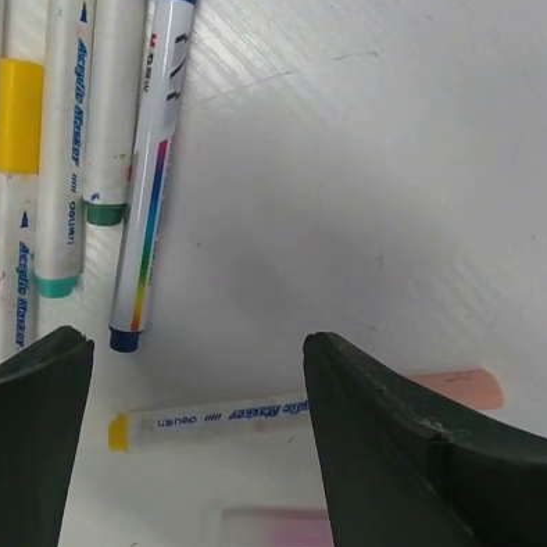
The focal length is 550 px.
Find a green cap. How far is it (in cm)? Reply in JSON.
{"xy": [99, 214], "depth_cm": 15.2}
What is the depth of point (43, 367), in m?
0.109
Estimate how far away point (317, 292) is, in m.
0.167
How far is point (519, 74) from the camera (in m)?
0.149
